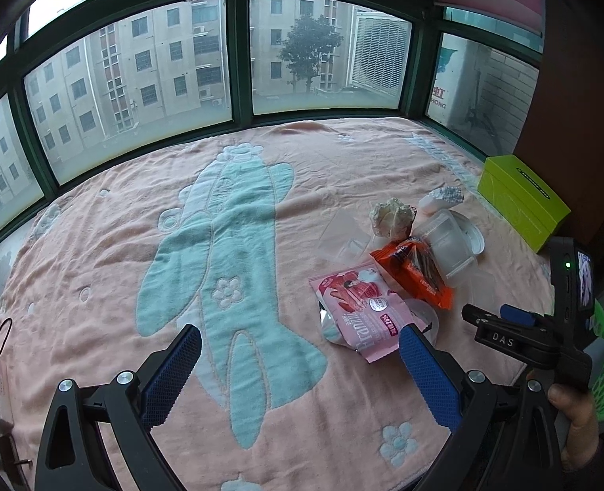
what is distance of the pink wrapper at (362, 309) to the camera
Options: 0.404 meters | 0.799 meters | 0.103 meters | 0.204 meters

0.204 meters

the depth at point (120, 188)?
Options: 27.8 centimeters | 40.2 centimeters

40.2 centimeters

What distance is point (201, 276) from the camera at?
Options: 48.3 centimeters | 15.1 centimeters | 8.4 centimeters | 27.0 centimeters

27.0 centimeters

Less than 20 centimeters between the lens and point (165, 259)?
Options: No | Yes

No

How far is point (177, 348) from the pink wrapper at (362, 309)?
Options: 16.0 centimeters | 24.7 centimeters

16.0 centimeters

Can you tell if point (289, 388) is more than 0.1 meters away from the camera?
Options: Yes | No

Yes

